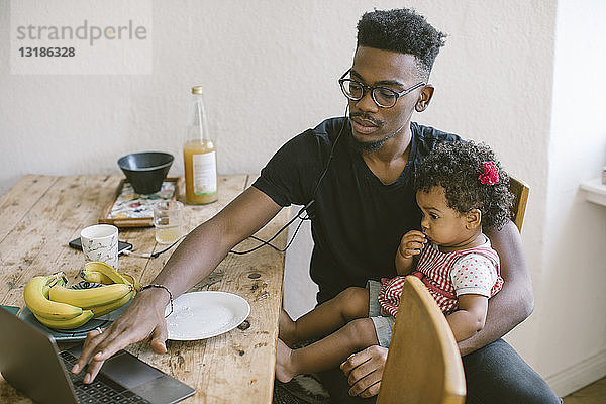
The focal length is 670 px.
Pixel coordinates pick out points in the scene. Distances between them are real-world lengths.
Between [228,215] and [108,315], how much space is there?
0.40 metres

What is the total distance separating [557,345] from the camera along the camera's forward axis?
8.04 feet

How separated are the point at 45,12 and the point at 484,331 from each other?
164 cm

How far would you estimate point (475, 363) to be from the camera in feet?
4.87

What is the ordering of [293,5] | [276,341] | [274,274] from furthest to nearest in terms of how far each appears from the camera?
[293,5]
[274,274]
[276,341]

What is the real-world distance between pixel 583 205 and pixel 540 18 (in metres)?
0.66

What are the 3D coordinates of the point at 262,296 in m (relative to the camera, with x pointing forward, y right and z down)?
(1.40, -0.09, 0.20)

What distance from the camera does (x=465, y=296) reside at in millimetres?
1472

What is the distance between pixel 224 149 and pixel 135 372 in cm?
123

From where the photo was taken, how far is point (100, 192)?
2084mm

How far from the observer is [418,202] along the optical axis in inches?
62.4

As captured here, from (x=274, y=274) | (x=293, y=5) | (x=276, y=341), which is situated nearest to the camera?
(x=276, y=341)

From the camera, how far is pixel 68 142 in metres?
2.23

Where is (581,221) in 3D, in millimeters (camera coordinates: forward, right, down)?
(2338, 973, 69)

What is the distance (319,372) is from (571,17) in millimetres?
1376

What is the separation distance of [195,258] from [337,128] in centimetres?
54

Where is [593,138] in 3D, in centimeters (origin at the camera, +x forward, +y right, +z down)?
(228, 99, -21)

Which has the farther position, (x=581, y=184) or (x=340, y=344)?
(x=581, y=184)

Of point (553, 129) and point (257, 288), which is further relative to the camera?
point (553, 129)

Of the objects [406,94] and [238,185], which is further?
[238,185]

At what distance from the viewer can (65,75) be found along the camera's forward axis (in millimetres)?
2170

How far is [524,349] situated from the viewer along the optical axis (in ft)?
7.93

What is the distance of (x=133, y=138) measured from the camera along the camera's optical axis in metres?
2.23
